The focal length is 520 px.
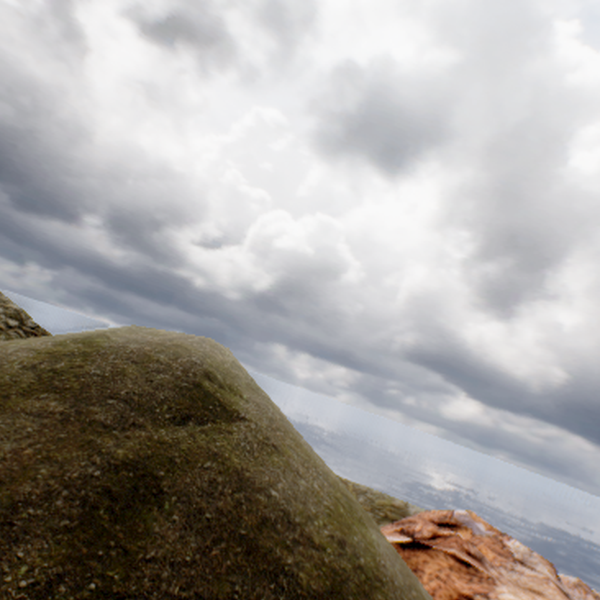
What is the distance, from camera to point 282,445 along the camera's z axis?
30.8 ft

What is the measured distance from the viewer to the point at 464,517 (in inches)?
1097

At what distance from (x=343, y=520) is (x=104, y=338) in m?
5.73

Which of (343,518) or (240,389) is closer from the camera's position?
(343,518)

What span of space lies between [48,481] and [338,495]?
5.14 metres

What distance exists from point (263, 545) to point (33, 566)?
2.91 m

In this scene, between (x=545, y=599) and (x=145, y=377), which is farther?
(x=545, y=599)

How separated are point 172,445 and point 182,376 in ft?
5.88

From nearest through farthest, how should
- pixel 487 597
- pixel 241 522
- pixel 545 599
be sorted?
pixel 241 522 → pixel 487 597 → pixel 545 599

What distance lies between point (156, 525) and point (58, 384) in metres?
3.33

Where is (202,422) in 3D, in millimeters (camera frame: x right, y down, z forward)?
(-1712, 2108, 8795)

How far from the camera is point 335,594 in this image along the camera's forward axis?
23.4 ft

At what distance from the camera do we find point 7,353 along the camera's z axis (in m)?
9.34

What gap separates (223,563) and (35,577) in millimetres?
2249

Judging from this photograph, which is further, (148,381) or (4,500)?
(148,381)

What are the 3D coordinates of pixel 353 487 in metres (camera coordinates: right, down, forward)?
(2.89, 11.11, 31.52)

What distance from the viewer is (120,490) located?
6881mm

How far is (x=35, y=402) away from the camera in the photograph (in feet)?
26.3

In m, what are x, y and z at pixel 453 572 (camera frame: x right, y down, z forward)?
(4.81, 8.91, 17.85)

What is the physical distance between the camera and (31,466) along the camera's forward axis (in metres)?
6.79

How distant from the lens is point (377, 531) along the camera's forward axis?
34.2 feet

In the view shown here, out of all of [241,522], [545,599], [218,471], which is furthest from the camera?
[545,599]

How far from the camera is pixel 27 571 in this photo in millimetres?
5556
